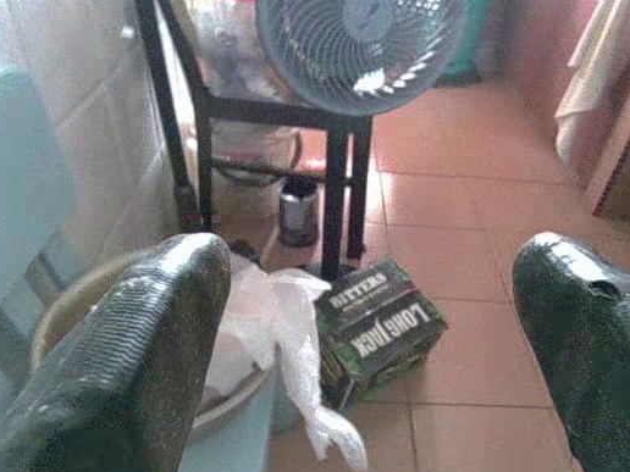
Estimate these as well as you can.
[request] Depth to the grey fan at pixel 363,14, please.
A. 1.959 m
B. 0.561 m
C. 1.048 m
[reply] B
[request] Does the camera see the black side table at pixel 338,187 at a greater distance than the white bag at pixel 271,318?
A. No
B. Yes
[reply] B
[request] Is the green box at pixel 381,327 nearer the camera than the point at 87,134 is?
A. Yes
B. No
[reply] B
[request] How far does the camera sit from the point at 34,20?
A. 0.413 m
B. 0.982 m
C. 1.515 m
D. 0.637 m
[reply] D
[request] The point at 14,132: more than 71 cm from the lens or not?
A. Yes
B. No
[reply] B
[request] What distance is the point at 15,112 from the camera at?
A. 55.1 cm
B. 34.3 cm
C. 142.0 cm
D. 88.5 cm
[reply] A
